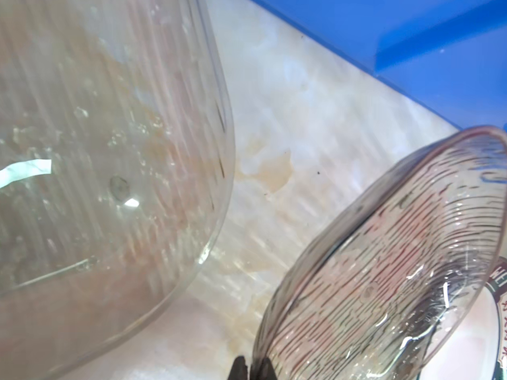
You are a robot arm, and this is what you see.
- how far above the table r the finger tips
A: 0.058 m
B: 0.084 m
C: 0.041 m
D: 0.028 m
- D
